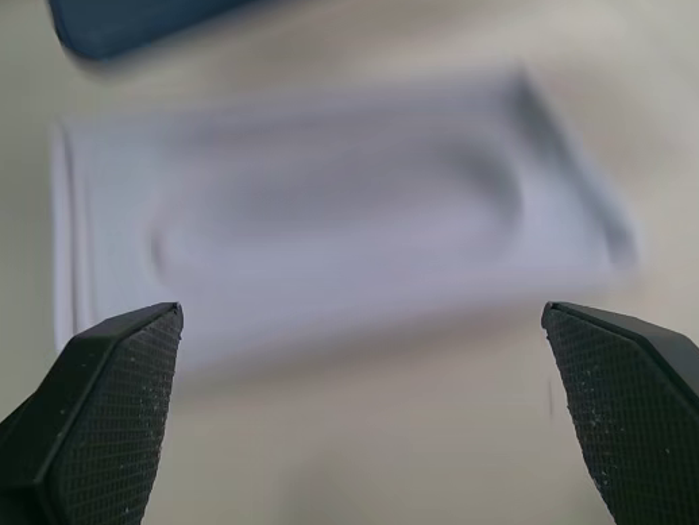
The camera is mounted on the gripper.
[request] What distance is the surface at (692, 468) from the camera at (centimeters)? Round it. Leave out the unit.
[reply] 6
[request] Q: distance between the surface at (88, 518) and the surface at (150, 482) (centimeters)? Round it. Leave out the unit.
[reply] 2
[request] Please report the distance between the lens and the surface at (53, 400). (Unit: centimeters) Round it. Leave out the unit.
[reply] 6
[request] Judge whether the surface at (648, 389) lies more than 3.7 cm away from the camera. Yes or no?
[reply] yes
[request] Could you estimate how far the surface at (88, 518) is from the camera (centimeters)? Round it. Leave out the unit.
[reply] 6
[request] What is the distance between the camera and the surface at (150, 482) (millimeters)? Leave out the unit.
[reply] 80
